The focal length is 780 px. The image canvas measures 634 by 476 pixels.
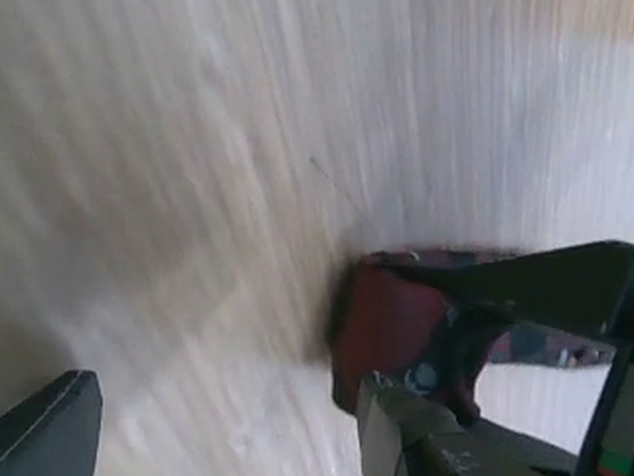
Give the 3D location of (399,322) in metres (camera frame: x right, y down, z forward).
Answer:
(0.021, 0.022, 0.201)

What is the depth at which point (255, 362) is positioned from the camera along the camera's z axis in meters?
0.20

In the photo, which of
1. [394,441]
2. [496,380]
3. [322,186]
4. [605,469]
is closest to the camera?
[394,441]

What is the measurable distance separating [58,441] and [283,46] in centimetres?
9.3

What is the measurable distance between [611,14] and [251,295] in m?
0.21

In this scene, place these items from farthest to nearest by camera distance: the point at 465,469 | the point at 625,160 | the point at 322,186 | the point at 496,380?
the point at 625,160 → the point at 496,380 → the point at 322,186 → the point at 465,469

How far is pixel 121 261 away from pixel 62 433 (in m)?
0.04

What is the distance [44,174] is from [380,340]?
10.6 centimetres

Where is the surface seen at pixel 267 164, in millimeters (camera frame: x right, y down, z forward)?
(-11, -16, 172)

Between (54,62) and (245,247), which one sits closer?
(54,62)

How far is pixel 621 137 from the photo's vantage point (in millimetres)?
406

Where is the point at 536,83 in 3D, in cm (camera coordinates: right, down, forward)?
(7.6, -5.4, 28.4)

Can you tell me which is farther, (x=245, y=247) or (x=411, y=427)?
(x=245, y=247)

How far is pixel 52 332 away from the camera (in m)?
0.14

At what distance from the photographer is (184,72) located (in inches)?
5.56

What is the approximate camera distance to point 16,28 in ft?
0.36

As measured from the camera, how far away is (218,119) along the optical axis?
15.4 centimetres

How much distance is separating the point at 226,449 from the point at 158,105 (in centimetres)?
10.2

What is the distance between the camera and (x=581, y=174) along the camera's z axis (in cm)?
37.4

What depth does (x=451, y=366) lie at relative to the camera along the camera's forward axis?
8.30 inches

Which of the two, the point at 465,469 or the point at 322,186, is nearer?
the point at 465,469

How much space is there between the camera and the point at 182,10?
13.6 centimetres

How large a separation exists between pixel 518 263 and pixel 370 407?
2.76 inches
